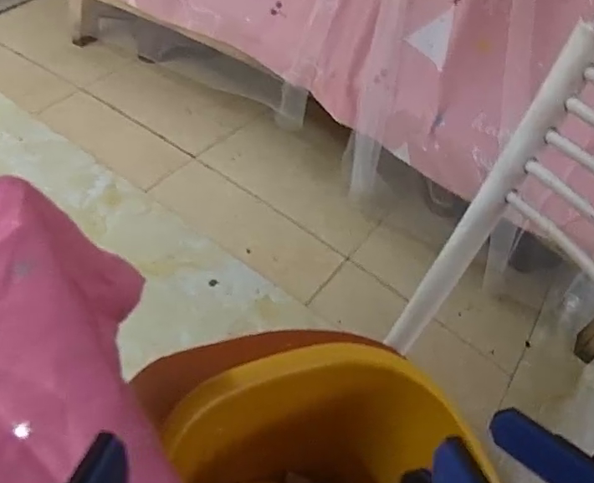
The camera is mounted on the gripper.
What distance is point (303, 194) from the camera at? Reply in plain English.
From the lens, point (303, 194) is about 139.8 centimeters away.

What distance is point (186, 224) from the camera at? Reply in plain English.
From the lens, point (186, 224) is about 124.8 centimeters away.

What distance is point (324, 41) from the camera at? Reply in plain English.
From the lens, point (324, 41) is about 120.7 centimeters away.

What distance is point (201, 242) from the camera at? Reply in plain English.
From the lens, point (201, 242) is about 122.0 centimeters away.

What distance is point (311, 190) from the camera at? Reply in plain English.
From the lens, point (311, 190) is about 141.5 centimeters away.

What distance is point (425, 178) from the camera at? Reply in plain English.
From the lens, point (425, 178) is about 139.6 centimeters away.

